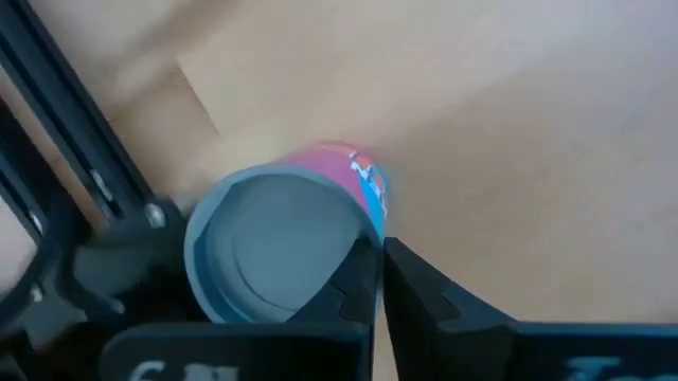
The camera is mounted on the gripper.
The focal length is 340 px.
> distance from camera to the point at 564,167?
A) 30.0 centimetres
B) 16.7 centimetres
B
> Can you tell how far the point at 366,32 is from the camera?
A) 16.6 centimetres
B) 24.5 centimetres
A
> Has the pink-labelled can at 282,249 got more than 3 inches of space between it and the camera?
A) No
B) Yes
B
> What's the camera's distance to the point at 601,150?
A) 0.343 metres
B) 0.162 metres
B
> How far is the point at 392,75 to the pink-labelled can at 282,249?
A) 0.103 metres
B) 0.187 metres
A
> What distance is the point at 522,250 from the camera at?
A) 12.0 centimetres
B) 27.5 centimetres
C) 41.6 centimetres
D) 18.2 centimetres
D
